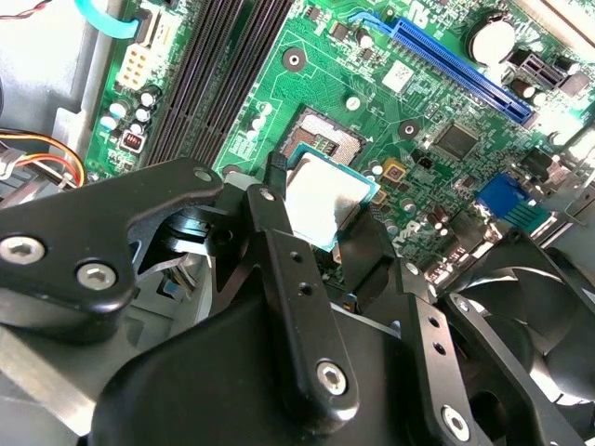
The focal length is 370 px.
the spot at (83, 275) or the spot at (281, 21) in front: spot at (83, 275)
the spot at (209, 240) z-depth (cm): 10.8
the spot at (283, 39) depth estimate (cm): 18.0
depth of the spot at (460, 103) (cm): 20.1
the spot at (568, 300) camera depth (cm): 16.1
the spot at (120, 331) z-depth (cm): 6.8
